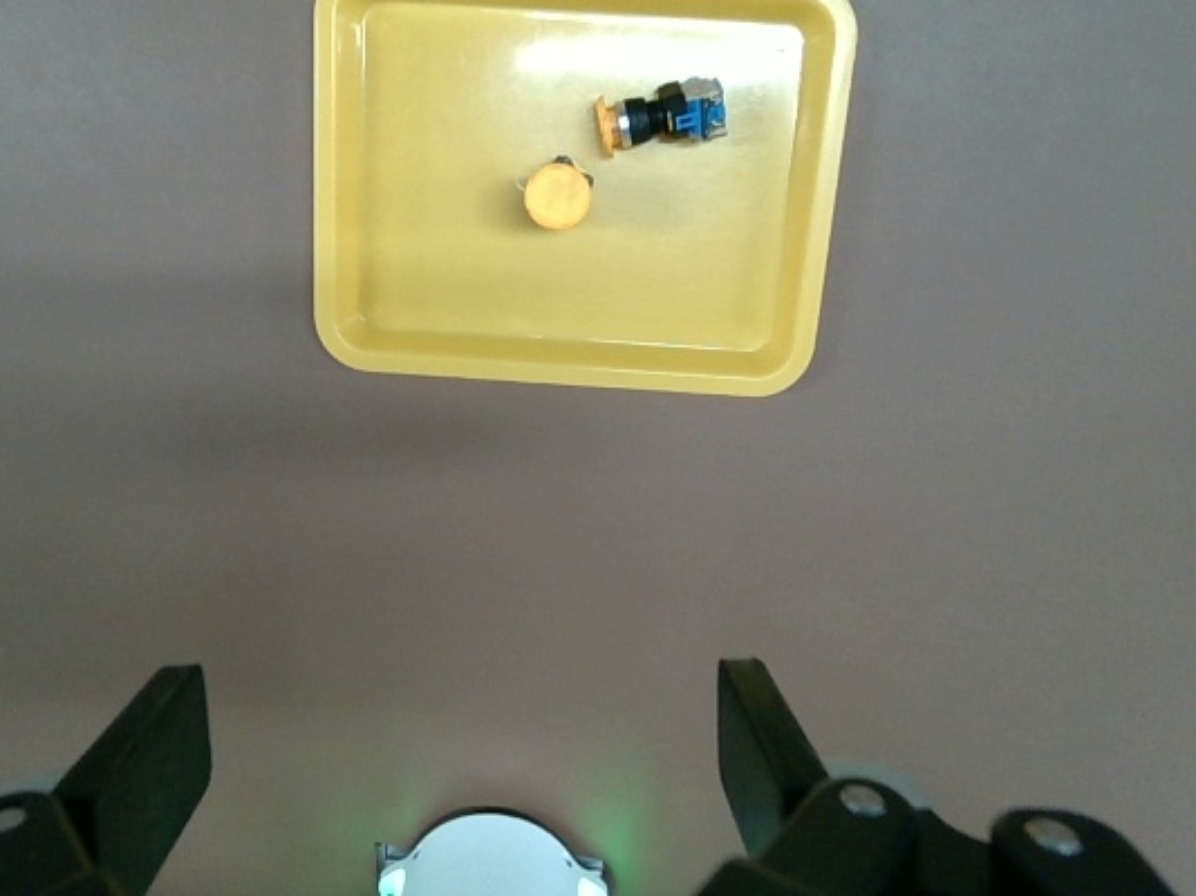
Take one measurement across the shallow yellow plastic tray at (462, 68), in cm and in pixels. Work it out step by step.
True size ~ 33.0 cm
Edge pixels: (317, 161), (834, 188)
Size in the image = sqrt((834 - 317)**2 + (188 - 161)**2) = 518 px
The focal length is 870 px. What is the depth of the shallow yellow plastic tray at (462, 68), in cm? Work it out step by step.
Distance from the camera = focal length * true size / size in the image = 870 * 33.0 / 518 = 55.4 cm
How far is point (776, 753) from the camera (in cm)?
11.7
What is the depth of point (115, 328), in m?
0.618
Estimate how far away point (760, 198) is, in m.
0.572
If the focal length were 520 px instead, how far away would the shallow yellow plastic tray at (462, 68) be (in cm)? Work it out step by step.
Distance from the camera = focal length * true size / size in the image = 520 * 33.0 / 518 = 33.1 cm
